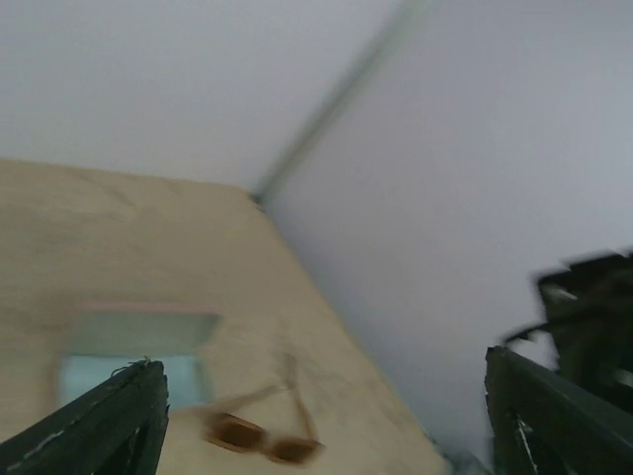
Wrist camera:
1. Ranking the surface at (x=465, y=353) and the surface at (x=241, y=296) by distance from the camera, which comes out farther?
The surface at (x=465, y=353).
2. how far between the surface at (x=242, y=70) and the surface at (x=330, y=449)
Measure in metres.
About 0.596 m apart.
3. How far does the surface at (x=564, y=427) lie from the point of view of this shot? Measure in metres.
The surface at (x=564, y=427) sits about 0.065 m away.
